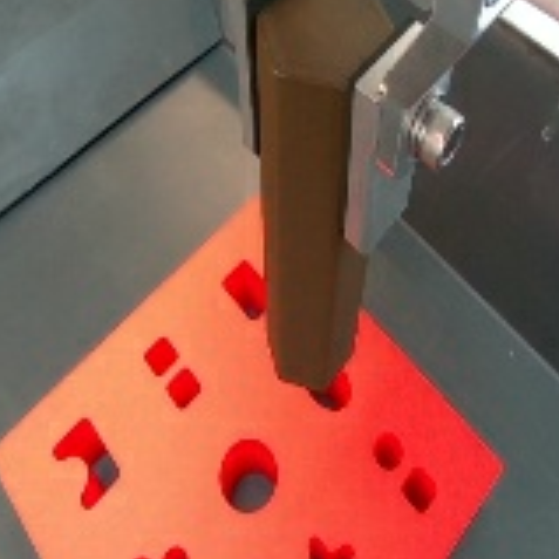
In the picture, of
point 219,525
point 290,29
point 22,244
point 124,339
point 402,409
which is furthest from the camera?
point 22,244

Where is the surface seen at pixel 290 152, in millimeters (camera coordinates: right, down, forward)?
(3, -22, 129)

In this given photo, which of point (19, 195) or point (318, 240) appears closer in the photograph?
point (318, 240)

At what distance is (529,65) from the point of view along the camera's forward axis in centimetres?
33.5

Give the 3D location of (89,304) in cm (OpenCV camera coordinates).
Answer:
(-15.2, 1.5, 44.3)

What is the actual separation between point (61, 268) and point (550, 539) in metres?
0.400

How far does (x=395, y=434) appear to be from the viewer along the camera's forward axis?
344 millimetres

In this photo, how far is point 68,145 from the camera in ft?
1.638

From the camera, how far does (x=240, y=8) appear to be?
12.8 centimetres

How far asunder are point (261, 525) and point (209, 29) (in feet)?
1.260

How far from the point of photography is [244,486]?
36.9 centimetres

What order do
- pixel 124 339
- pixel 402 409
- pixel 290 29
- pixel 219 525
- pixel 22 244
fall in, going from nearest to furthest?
pixel 290 29 < pixel 219 525 < pixel 402 409 < pixel 124 339 < pixel 22 244

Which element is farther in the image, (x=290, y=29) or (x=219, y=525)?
(x=219, y=525)

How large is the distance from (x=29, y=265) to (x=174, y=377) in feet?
0.585

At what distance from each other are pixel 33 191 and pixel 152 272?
13.3cm

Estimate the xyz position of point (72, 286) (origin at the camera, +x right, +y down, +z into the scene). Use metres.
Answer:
(-0.169, 0.004, 0.450)

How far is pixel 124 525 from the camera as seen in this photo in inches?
12.74

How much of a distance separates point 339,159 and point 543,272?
31.4 cm

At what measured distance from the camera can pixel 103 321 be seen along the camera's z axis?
43.6cm

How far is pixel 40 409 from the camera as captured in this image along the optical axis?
35.5 centimetres

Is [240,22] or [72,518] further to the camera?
[72,518]

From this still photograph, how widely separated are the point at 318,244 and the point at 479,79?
0.885ft

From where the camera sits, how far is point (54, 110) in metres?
0.492
